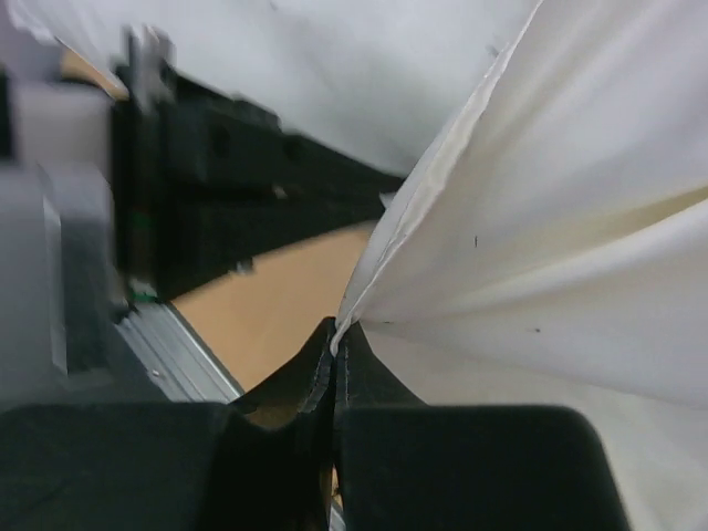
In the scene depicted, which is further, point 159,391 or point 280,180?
point 159,391

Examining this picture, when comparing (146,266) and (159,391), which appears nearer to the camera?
(146,266)

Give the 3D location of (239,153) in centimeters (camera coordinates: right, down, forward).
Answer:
(-3.6, -3.6, 13.5)

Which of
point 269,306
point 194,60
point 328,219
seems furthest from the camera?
point 269,306

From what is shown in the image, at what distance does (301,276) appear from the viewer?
408mm

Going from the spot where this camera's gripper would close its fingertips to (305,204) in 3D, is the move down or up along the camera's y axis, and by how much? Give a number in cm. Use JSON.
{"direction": "up", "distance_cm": 4.3}

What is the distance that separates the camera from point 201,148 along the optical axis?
125 millimetres

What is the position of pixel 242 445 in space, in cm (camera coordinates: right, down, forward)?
(-1.0, 1.6, 3.8)

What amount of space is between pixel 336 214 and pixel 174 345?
401 millimetres

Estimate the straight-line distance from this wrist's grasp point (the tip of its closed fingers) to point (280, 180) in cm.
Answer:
5.3

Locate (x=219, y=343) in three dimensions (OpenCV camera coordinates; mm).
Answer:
(-146, 80, 466)

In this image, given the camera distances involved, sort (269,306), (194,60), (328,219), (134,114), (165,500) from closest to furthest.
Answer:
(165,500) → (134,114) → (328,219) → (194,60) → (269,306)

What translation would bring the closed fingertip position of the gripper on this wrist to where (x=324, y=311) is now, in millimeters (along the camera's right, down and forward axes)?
(-23, 19, 248)

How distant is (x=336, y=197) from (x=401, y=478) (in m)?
0.15

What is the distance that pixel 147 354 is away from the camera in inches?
20.68

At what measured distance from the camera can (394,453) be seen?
32 mm

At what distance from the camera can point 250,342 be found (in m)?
0.44

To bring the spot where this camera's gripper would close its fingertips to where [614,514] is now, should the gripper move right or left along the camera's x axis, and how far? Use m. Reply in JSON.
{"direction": "right", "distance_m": 0.023}

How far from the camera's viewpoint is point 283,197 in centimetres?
15.6

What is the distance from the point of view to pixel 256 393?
0.276ft

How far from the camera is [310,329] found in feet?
1.33

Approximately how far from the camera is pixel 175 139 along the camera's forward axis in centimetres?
12.6

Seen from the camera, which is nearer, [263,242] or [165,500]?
[165,500]

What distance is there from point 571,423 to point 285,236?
0.14 metres

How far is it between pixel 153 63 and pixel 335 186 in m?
0.07

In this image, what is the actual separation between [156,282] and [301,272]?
269 mm

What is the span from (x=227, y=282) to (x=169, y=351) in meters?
0.13
